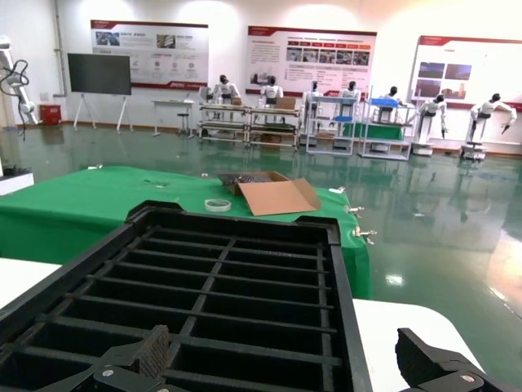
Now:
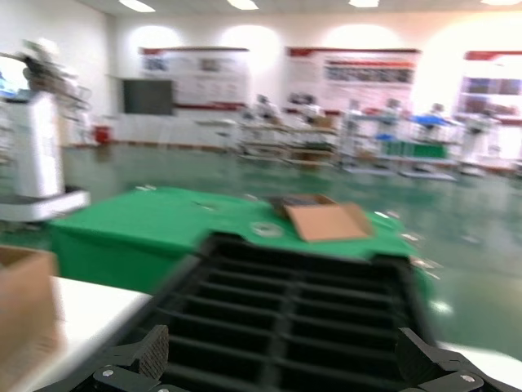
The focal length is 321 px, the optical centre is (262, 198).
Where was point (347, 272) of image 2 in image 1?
[279, 235]
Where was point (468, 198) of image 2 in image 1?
[421, 177]
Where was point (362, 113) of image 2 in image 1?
[322, 94]
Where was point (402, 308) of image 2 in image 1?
[328, 265]
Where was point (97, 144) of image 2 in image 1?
[46, 124]
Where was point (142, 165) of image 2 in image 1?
[97, 147]
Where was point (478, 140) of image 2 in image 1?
[431, 123]
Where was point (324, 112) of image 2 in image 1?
[285, 93]
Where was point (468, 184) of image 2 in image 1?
[421, 164]
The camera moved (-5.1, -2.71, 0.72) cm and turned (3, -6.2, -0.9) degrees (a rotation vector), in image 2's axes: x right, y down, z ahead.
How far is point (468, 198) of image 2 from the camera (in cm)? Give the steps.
In image 1: (421, 177)
Lens distortion: small
Without the rotation = (421, 177) rotated by (-3, 6.2, 0.9) degrees = (467, 196)
Shift in y = 196 - 198 = -2 px, too small to triangulate
Depth ≈ 487.9 cm
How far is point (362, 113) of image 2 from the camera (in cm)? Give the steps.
In image 1: (322, 94)
Lens distortion: small
Without the rotation = (322, 94) rotated by (-3, 6.2, 0.9) degrees = (359, 111)
Shift in x = 359 - 362 = -3 px, too small to triangulate
Depth ≈ 641.6 cm
